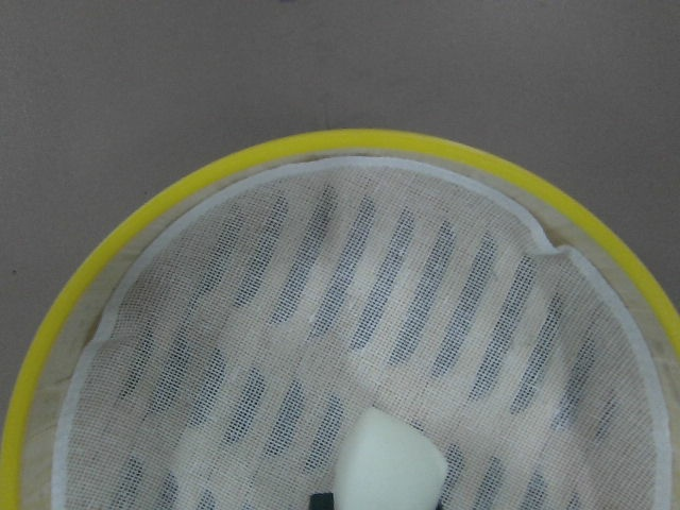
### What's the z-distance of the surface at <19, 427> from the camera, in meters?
About 0.155 m.

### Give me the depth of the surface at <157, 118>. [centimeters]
I'd say 21.5 cm.

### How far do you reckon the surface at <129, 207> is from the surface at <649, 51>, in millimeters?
~231 mm

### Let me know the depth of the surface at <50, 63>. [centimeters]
Somewhere near 21.7 cm.

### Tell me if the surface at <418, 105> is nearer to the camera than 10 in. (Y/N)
Y.

